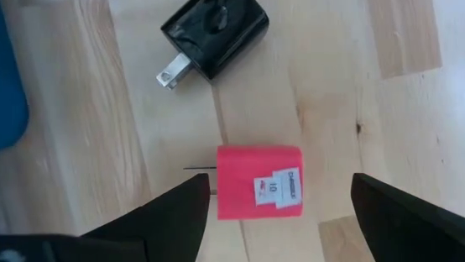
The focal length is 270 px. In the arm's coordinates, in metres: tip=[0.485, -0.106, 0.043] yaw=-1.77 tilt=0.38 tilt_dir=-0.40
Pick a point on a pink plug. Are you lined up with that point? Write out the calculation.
Pink plug: pixel (258, 184)
Spot straight below the gripper: (279, 182)
Gap right in the image ~ -0.009 m
Gap up in the image ~ -0.001 m
Image right, in the arm's axes = (cos(yaw), sin(yaw)) = (cos(-1.77), sin(-1.77)) = (-0.198, -0.980)
Image up, in the arm's axes = (-sin(yaw), cos(yaw)) = (0.980, -0.198)
Move = gap right * image right + gap up * image up = -0.009 * (-0.198, -0.980) + (-0.001) * (0.980, -0.198) = (0.001, 0.009) m
New position = tip + move = (0.485, -0.106) + (0.001, 0.009) = (0.486, -0.097) m
Distance to move = sqrt(0.001**2 + 0.009**2) = 0.009 m
Lined up (within 0.02 m)? 0.009 < 0.02, so yes
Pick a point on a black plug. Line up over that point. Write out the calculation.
Black plug: pixel (212, 26)
Spot straight below the gripper: (279, 182)
Gap right in the image ~ -0.029 m
Gap up in the image ~ 0.067 m
Image right, in the arm's axes = (cos(yaw), sin(yaw)) = (cos(-1.77), sin(-1.77)) = (-0.198, -0.980)
Image up, in the arm's axes = (-sin(yaw), cos(yaw)) = (0.980, -0.198)
Move = gap right * image right + gap up * image up = -0.029 * (-0.198, -0.980) + 0.067 * (0.980, -0.198) = (0.071, 0.015) m
New position = tip + move = (0.485, -0.106) + (0.071, 0.015) = (0.556, -0.091) m
Distance to move = sqrt(0.071**2 + 0.015**2) = 0.073 m
Already lined up (within 0.02 m)? 0.073 >= 0.02, so no
